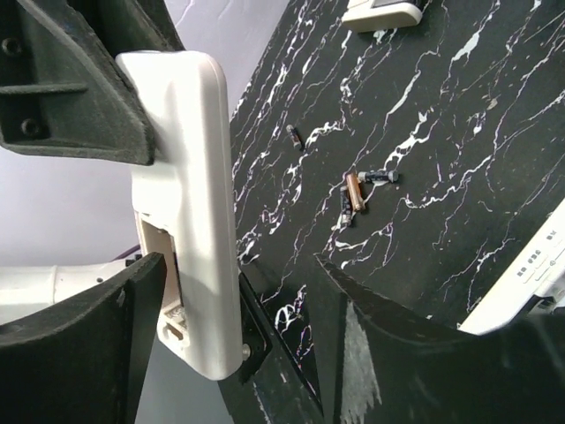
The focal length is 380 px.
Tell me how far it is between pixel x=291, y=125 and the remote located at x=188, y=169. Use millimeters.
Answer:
432 mm.
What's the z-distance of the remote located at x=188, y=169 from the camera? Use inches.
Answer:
4.7 in.
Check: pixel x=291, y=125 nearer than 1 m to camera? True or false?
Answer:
True.
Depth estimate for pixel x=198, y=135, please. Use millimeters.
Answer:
115 mm.
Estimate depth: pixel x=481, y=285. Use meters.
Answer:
0.290 m.
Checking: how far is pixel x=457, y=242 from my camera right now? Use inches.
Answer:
12.3 in.
